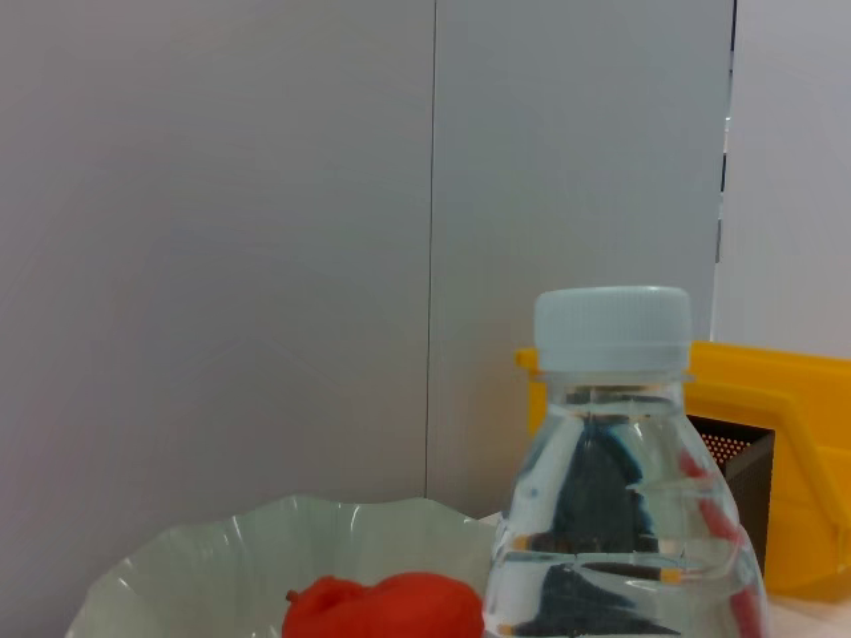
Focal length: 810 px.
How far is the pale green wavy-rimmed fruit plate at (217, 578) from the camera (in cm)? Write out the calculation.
Physical size ≈ 19.5 cm
Edges: (80, 612), (481, 523)
Size in the image = √((481 − 80)² + (612 − 523)²) = 411 px
Distance from the camera = focal length × physical size ÷ size in the image = 810 × 19.5 ÷ 411 = 38.4 cm
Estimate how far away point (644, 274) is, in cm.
75.3
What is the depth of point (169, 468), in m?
0.450
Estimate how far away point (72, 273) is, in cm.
40.3
